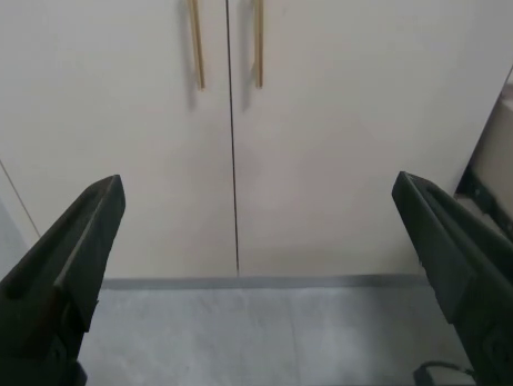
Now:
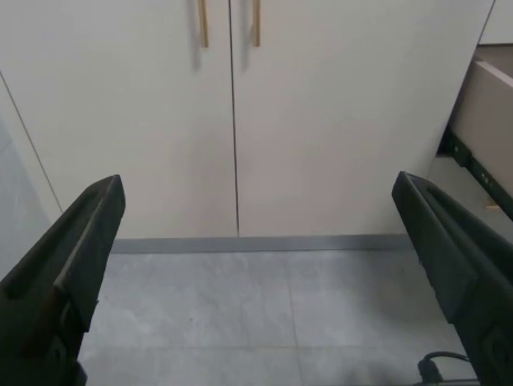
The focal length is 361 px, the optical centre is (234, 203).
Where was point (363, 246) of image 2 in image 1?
[371, 283]
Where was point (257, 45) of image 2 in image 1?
[259, 85]
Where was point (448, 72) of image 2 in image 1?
[470, 112]
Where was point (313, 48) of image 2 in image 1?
[322, 87]
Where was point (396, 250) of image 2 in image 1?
[405, 287]
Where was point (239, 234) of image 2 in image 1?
[239, 273]
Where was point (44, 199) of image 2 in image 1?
[28, 241]
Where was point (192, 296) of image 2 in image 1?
[189, 339]
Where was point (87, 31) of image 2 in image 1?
[68, 70]
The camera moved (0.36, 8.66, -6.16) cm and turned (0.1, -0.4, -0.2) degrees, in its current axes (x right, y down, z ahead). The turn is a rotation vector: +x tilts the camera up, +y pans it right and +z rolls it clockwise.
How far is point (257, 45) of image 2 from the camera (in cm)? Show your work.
In image 1: (259, 85)
Lens distortion: small
Corrected for the turn = (259, 85) rotated by (-0.1, 0.4, 0.2) degrees = (262, 86)
Parallax in y = 86 - 45 = 41 px
Pixels from centre = 86 - 203 = -117 px
Depth = (focal length * move down - pixels from centre * move ahead) / parallax = (361 * 8.66 - (-117) * (-6.16)) / 41 = (3126.26 - 720.72) / 41 = 2405.54 / 41 = 58.7 cm
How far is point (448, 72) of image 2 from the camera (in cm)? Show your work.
In image 1: (470, 112)
Lens distortion: small
Corrected for the turn = (470, 112) rotated by (-0.1, 0.4, 0.2) degrees = (474, 113)
Parallax in y = 113 - 72 = 41 px
Pixels from centre = 113 - 203 = -90 px
Depth = (focal length * move down - pixels from centre * move ahead) / parallax = (361 * 8.66 - (-90) * (-6.16)) / 41 = (3126.26 - 554.4) / 41 = 2571.86 / 41 = 62.7 cm
